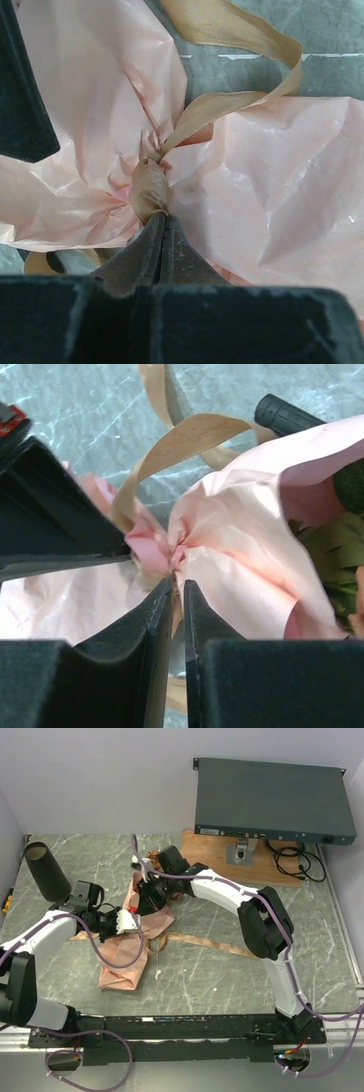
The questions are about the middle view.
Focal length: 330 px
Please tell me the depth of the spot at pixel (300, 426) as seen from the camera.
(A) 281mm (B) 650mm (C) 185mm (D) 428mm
(C)
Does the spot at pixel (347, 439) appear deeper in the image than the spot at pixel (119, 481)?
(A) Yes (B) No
(B)
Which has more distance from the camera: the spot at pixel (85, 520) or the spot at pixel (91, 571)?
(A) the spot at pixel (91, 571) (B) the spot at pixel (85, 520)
(A)
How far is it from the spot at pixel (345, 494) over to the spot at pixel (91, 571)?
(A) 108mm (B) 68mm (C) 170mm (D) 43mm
(C)
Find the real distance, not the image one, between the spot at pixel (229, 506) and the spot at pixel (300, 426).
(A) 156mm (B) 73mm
(B)
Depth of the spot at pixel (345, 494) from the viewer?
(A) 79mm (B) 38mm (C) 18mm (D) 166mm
(D)
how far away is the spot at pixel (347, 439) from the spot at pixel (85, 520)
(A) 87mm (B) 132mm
(B)
